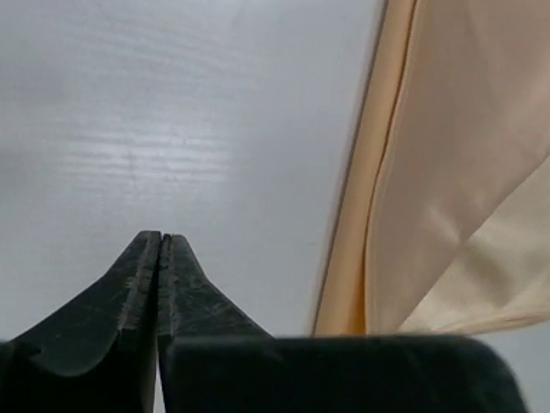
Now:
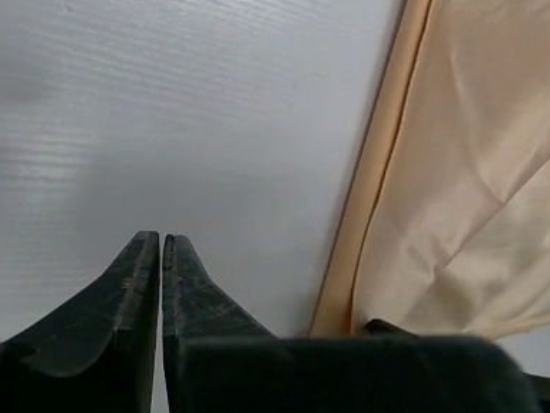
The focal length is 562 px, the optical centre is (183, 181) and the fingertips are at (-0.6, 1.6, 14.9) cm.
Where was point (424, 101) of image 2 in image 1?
[433, 41]
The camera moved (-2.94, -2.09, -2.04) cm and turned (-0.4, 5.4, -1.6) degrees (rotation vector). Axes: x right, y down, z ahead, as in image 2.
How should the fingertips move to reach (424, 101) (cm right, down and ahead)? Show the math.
Match in image 1: (433, 41)
Lens distortion: small
With the camera's turn undone = (433, 41) rotated by (0.4, -5.4, 1.6) degrees = (376, 48)
Disparity in y = 48 - 101 = -53 px
Pixels from centre = 48 - 181 = -133 px
Depth = (focal length * move down - pixels from centre * move ahead) / disparity = (562 * (-2.09) - (-133) * (-2.04)) / (-53) = (-1174.58 - 271.32) / (-53) = -1445.9 / (-53) = 27.3 cm
Right of the camera = (x - centre x) * depth / focal length = (424 - 183) * 27.3 / 562 = 11.7 cm
Down from the camera = (y - centre y) * depth / focal length = (101 - 181) * 27.3 / 562 = -3.9 cm
From the fingertips = (right, down, depth) - fingertips = (11.7, -3.9, 27.3) - (-0.6, 1.6, 14.9) = (12.3, -5.5, 12.4) cm
Is that point where the fingertips would close? no
